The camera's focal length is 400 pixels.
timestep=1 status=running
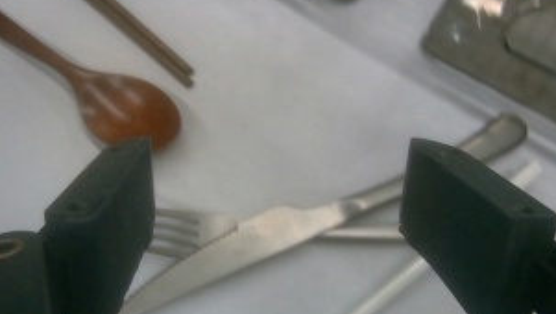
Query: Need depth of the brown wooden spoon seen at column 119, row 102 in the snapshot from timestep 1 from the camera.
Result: 7.9 inches
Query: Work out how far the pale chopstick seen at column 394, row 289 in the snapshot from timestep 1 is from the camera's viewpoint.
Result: 7.7 inches
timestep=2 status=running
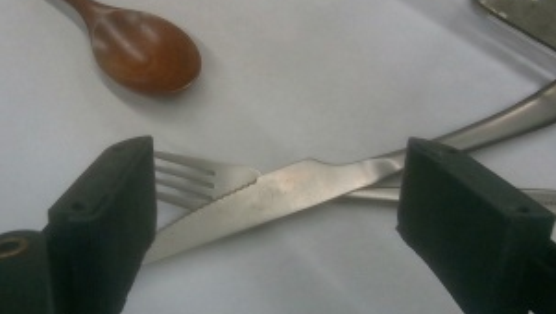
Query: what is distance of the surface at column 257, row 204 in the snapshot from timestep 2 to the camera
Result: 6.8 inches
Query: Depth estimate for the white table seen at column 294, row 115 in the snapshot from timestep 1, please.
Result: 8.9 inches
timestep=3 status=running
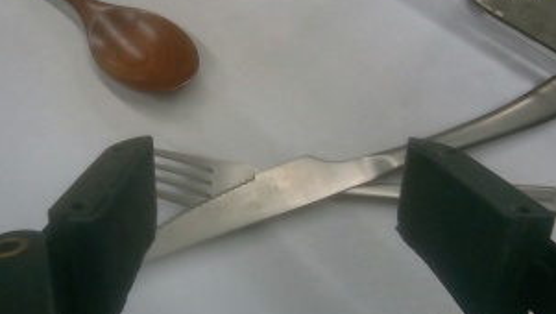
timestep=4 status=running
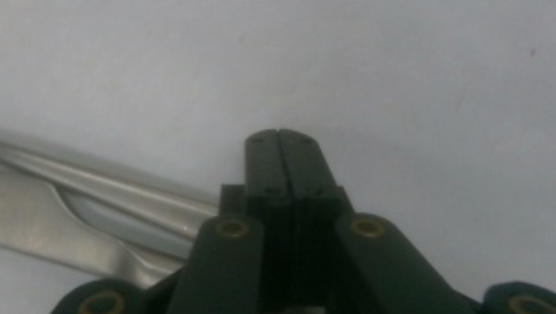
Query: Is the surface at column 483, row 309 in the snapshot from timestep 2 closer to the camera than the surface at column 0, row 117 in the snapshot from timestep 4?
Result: Yes
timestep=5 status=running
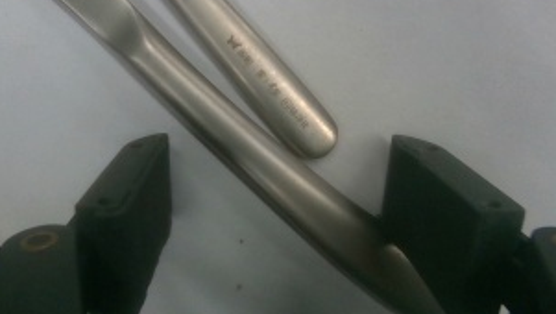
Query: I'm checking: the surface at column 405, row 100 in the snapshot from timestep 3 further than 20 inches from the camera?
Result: No
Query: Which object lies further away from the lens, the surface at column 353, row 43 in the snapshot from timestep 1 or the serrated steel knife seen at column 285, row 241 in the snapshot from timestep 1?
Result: The surface at column 353, row 43 in the snapshot from timestep 1
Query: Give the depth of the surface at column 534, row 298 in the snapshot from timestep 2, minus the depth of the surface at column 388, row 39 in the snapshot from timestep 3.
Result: -5.5 inches
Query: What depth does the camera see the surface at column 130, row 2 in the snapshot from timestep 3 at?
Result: 8.3 inches
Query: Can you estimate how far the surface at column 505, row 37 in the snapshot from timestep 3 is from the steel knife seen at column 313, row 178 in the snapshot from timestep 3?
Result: 5.2 inches
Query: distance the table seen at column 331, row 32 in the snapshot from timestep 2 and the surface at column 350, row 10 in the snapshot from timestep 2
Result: 0.7 inches
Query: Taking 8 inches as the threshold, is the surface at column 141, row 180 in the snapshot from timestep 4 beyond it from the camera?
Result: No
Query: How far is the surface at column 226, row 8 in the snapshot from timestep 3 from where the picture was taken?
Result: 8.4 inches
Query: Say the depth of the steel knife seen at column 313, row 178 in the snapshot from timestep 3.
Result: 7.0 inches
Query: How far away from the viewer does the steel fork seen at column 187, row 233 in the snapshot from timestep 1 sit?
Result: 7.7 inches
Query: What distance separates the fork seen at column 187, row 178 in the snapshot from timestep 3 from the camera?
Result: 7.1 inches
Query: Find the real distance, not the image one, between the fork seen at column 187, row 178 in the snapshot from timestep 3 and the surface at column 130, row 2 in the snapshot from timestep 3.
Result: 4.2 inches
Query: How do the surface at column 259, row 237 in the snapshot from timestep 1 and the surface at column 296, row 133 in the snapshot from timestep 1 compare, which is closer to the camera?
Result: The surface at column 259, row 237 in the snapshot from timestep 1
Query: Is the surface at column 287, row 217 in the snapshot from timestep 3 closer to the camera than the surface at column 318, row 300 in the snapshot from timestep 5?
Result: No
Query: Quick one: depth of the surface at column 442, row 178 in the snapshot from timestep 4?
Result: 4.5 inches
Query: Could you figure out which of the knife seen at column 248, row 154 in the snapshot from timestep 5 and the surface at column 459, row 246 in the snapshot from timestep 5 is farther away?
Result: The knife seen at column 248, row 154 in the snapshot from timestep 5
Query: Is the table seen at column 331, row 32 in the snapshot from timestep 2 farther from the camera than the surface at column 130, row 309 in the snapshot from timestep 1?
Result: Yes
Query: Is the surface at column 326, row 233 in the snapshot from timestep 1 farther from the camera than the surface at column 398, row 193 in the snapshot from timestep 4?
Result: Yes
